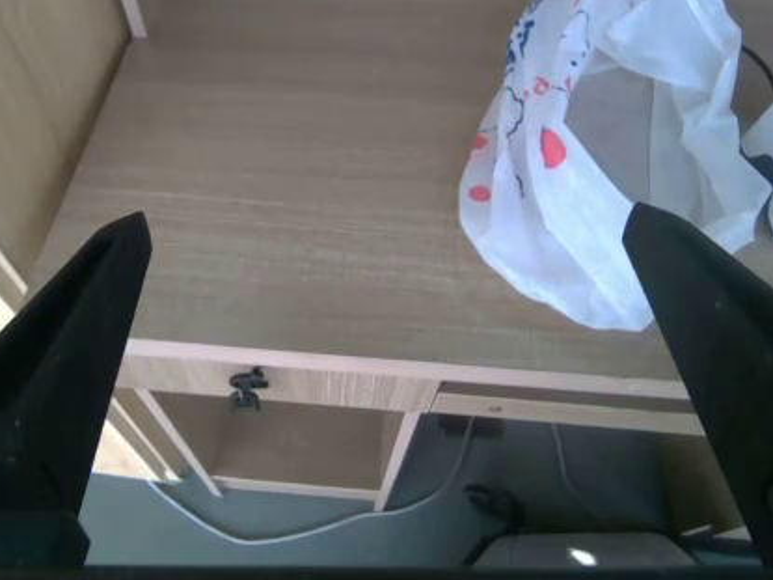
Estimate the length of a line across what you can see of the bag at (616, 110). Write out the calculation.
True size ~ 19.4 cm
Opposite edges: (505, 73), (738, 152)
Size in pixels = sqrt((738 - 505)**2 + (152 - 73)**2) = 246 px
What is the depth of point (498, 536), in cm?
100.2
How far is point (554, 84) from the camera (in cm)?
41.0
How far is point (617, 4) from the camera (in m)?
0.544
